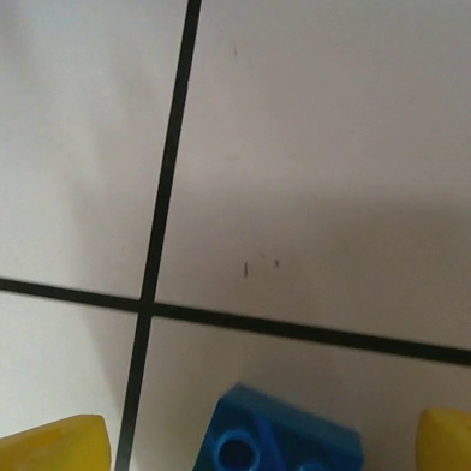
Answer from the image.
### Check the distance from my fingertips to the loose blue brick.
0.2 inches

